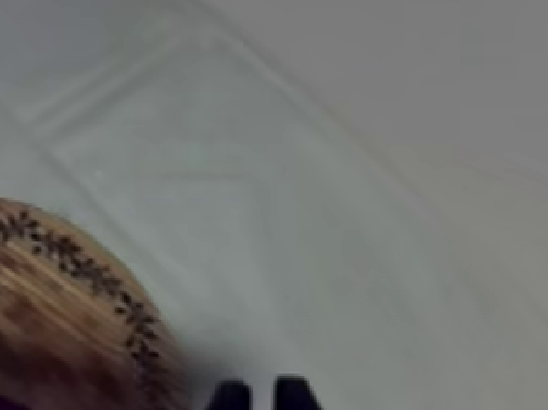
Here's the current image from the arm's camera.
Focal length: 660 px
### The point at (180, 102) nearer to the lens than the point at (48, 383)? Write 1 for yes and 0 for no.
0

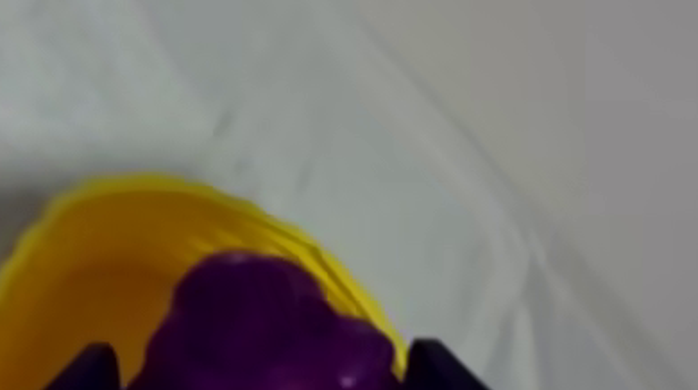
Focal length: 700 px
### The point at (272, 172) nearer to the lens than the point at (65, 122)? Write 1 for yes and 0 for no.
0

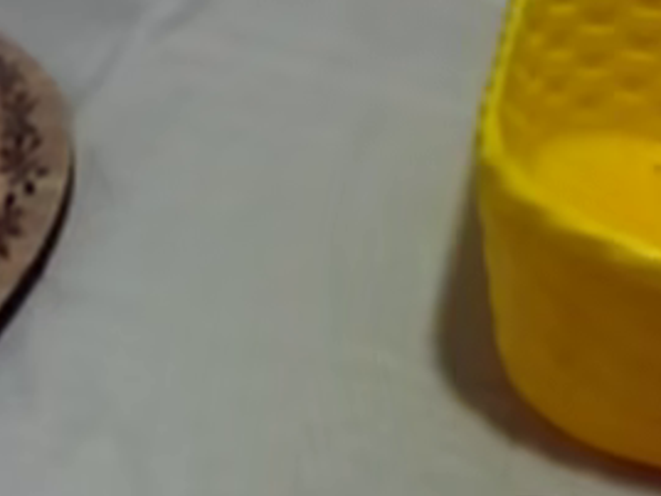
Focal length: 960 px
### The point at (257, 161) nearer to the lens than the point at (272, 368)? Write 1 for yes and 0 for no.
0

